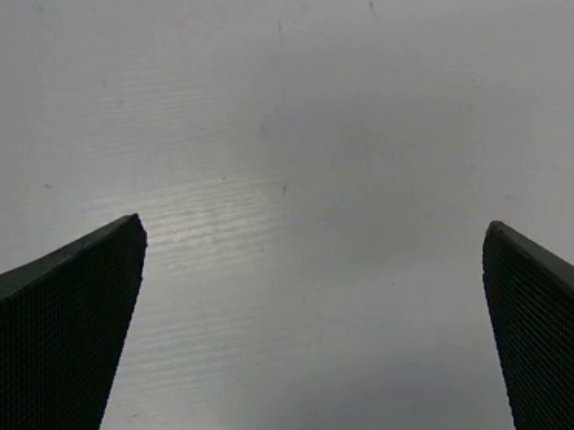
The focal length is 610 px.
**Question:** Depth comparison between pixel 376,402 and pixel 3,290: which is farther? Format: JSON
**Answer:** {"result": "pixel 376,402"}

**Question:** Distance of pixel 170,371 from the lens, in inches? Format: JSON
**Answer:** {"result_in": 14.2}

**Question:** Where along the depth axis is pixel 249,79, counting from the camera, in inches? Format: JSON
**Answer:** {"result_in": 15.2}

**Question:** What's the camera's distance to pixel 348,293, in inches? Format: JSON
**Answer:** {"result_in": 14.5}

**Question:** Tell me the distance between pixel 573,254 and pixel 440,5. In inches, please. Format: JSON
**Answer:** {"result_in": 7.3}

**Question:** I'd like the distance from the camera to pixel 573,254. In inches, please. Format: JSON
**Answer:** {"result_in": 14.7}

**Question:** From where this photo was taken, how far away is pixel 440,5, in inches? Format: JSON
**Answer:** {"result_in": 15.5}

